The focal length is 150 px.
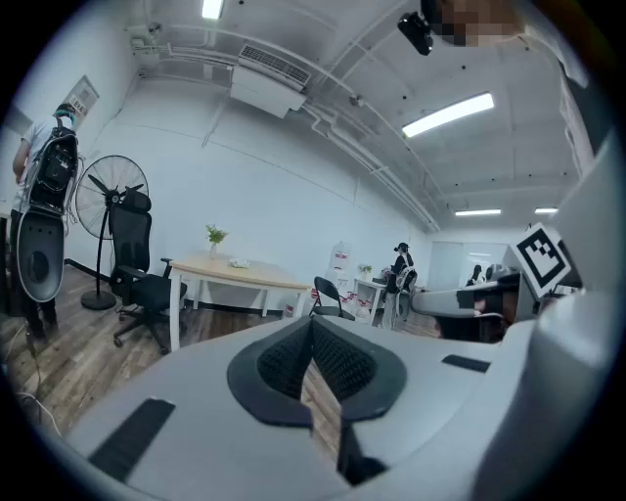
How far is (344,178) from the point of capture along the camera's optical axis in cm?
260.1

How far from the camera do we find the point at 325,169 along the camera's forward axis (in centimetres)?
237.8

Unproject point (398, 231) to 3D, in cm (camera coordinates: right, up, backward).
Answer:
(228.1, 41.5, -354.7)

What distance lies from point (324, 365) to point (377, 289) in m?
2.597

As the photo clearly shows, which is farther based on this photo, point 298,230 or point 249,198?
point 298,230

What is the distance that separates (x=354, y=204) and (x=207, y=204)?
2416mm

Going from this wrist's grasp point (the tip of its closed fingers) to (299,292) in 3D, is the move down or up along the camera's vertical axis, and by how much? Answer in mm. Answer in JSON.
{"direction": "down", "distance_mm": 300}

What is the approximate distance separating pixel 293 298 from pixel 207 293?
1.114m

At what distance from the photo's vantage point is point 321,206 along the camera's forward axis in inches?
92.81

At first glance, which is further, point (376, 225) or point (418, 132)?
point (376, 225)

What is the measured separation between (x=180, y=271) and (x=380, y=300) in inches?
140.49

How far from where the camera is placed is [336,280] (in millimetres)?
2194

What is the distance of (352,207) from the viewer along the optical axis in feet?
8.853

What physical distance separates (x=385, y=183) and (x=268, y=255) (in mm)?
2641

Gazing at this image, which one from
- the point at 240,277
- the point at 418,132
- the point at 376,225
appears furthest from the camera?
the point at 376,225

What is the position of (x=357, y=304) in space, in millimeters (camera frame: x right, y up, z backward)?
(636, -806, -1931)

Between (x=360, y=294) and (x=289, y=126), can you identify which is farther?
(x=360, y=294)

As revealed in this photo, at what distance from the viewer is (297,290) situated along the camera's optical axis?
3.653 ft

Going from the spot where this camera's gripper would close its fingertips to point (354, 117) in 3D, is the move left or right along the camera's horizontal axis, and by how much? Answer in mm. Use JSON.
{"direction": "right", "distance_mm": 661}

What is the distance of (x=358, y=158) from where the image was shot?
7.198 ft

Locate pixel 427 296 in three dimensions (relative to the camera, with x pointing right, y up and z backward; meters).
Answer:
(0.132, -0.057, -0.138)

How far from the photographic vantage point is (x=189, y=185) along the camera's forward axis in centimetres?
141.6

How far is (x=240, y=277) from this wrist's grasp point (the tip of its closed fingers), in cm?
92.9

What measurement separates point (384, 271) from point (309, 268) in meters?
2.028

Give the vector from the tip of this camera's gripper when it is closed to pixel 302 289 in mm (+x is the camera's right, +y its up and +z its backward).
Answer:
(-80, -277, -1021)

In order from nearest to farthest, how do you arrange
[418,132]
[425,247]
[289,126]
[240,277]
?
1. [240,277]
2. [418,132]
3. [289,126]
4. [425,247]

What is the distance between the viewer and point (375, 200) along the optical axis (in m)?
3.038
